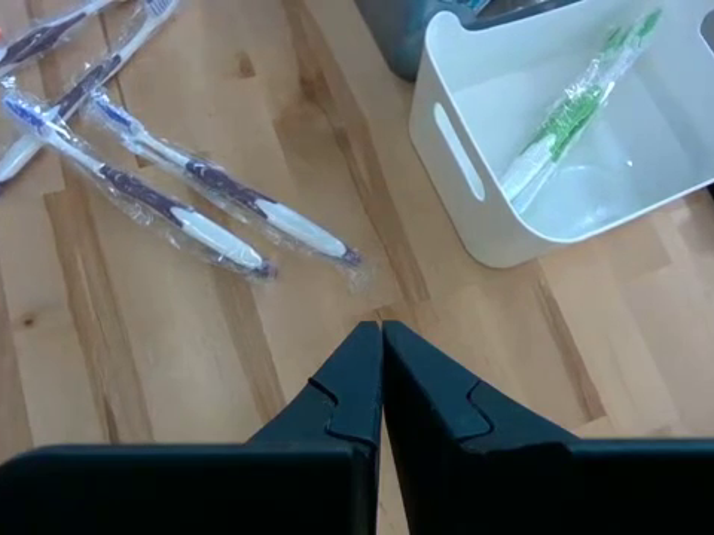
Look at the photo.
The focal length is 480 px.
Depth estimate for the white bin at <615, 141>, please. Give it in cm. Approximately 33.1 centimetres.
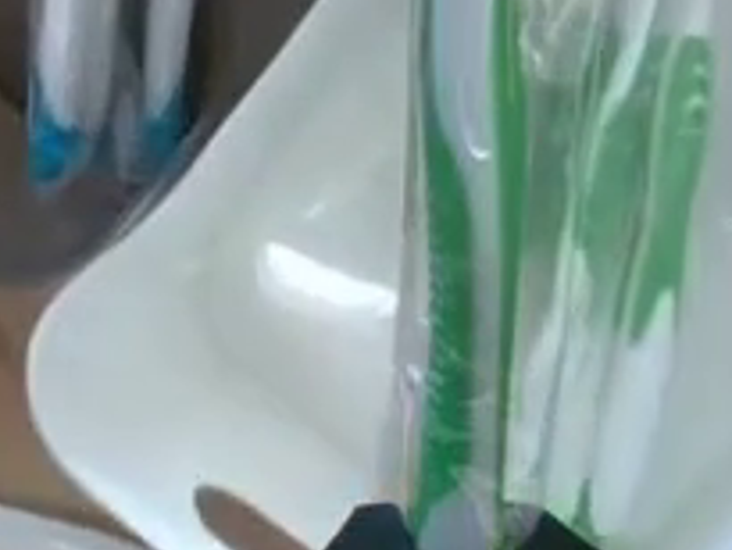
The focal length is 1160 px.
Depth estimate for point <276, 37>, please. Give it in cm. Approximately 26.2 centimetres.
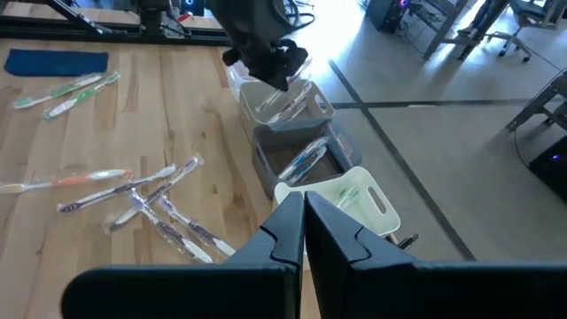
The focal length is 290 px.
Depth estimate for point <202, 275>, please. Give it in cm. Approximately 3.4 centimetres.
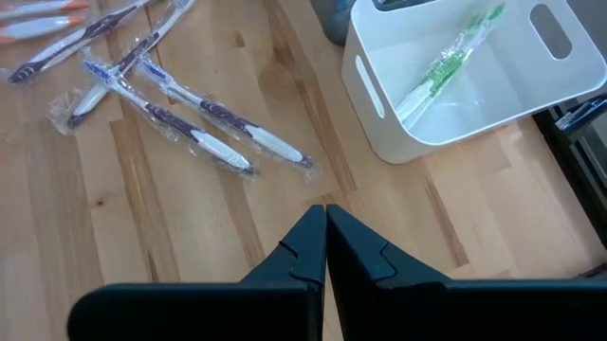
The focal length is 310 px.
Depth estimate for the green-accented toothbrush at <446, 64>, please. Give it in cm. Approximately 30.4 centimetres.
